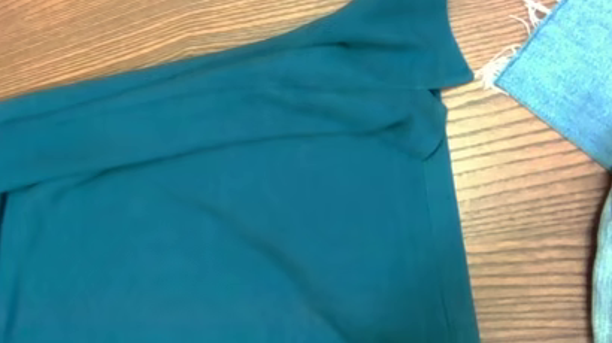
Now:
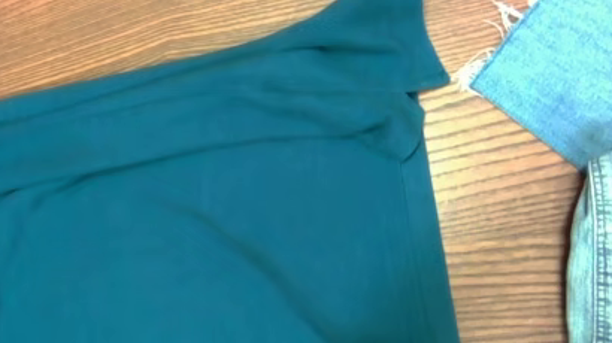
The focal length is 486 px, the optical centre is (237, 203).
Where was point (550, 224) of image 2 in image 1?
[575, 225]
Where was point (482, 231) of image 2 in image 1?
[505, 231]
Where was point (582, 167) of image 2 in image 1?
[611, 167]
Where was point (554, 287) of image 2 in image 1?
[579, 289]
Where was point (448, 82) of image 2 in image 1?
[472, 79]
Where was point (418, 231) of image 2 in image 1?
[439, 230]
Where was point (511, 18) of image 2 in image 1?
[538, 14]
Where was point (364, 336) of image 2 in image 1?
[383, 335]
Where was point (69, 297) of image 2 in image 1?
[87, 291]
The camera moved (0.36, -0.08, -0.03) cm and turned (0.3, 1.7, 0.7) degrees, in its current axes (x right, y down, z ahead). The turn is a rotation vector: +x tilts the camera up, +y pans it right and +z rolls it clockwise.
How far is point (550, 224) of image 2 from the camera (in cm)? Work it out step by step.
Same point in image 1: (575, 225)
Lens distortion: small
Without the rotation = (575, 225) rotated by (-0.3, -1.7, -0.7) degrees = (554, 223)
Disparity in x = 554 - 550 = 4 px, too small to triangulate
Depth by eye ≈ 35.8 cm
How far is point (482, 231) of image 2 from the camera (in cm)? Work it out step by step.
Same point in image 1: (505, 231)
Lens distortion: small
Without the rotation = (505, 231) rotated by (-0.3, -1.7, -0.7) degrees = (487, 230)
Disparity in x = 487 - 482 = 5 px, too small to triangulate
Depth by eye ≈ 37.1 cm
